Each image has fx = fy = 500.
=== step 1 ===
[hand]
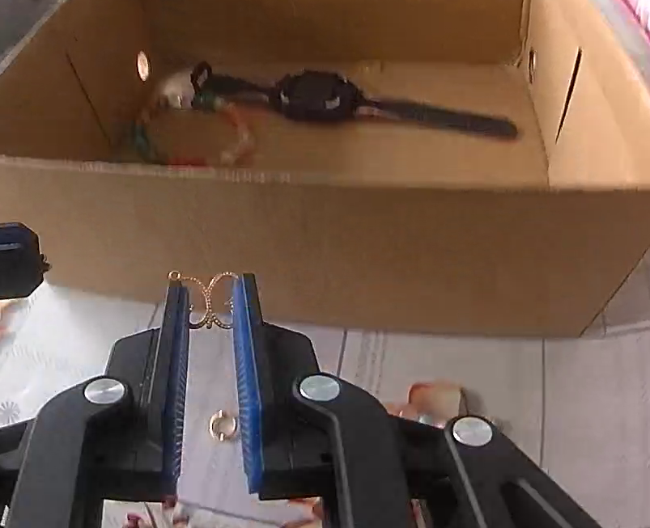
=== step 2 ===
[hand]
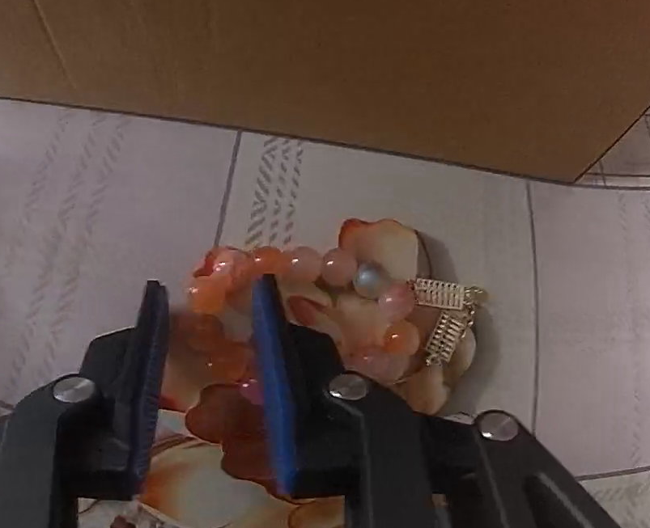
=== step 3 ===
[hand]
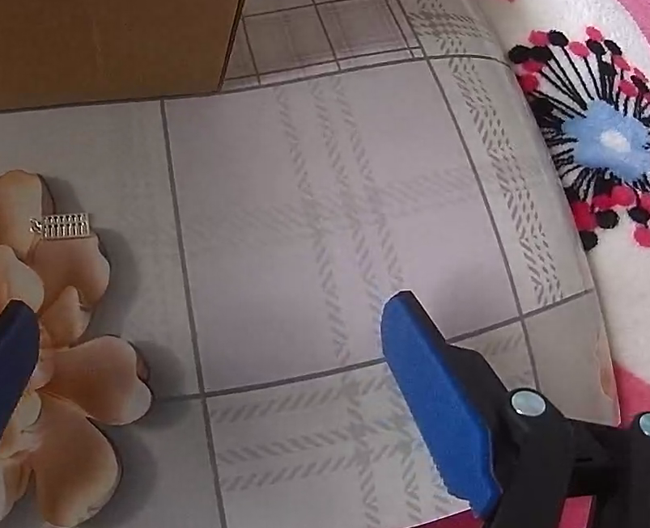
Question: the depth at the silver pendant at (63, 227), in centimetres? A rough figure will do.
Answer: 13 centimeters

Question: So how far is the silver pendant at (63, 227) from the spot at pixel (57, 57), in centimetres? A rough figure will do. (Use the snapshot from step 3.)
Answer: 5 centimeters

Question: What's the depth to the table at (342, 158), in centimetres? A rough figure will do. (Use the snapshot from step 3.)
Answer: 16 centimeters

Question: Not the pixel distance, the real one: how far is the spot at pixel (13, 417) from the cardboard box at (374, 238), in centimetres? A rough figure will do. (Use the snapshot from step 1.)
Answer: 20 centimeters

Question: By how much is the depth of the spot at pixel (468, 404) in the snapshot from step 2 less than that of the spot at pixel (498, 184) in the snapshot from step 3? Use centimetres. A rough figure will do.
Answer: 3 centimeters

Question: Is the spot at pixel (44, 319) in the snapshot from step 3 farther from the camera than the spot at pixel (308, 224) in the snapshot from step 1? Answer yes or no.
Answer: no

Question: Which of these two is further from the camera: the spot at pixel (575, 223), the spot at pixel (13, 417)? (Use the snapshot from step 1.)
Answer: the spot at pixel (13, 417)

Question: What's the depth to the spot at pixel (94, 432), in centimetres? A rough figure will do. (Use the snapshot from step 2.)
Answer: 7 centimeters

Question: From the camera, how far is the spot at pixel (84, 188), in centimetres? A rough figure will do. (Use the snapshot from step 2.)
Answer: 13 centimeters

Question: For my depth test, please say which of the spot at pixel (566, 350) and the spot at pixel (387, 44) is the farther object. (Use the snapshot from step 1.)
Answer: the spot at pixel (387, 44)

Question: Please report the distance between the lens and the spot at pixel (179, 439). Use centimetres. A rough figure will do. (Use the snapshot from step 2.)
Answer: 12 centimeters

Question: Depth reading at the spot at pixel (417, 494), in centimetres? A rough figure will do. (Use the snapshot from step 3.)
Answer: 13 centimeters

